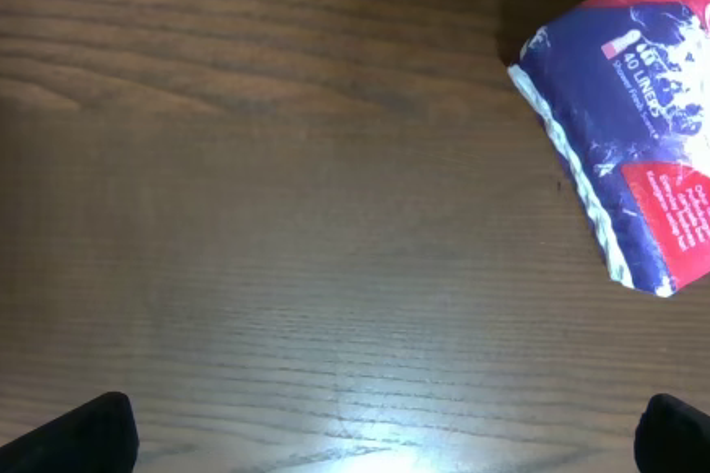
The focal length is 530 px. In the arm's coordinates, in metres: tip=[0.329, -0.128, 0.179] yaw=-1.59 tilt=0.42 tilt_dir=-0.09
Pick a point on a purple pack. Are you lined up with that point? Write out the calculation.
Purple pack: pixel (705, 98)
Where the gripper would land: (372, 288)
Gap right in the picture: about 0.137 m
Gap up in the picture: about 0.090 m
Picture right, in the arm's axes = (cos(yaw), sin(yaw)) = (cos(-1.59), sin(-1.59)) = (-0.019, -1.000)
Picture up, in the arm's axes = (-sin(yaw), cos(yaw)) = (1.000, -0.019)
Move = gap right * picture right + gap up * picture up = 0.137 * (-0.019, -1.000) + 0.090 * (1.000, -0.019) = (0.087, -0.139) m
Target = tip + move = (0.329, -0.128) + (0.087, -0.139) = (0.416, -0.267) m
Distance to move = sqrt(0.087^2 + (-0.139)^2) = 0.164 m
Lined up (within 0.02 m)? 0.164 >= 0.02, so no
